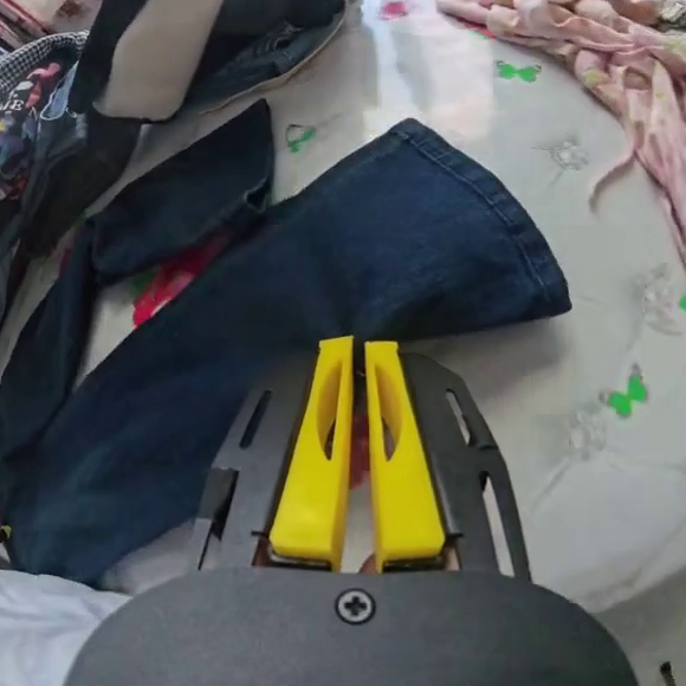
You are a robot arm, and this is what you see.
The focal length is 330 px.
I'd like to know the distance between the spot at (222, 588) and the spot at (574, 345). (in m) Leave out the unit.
0.244
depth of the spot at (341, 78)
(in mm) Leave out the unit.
338
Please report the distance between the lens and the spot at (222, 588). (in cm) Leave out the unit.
4.5
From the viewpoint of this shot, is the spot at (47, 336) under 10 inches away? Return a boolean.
False
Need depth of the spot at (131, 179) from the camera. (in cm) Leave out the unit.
46.8
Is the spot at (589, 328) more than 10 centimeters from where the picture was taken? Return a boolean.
True
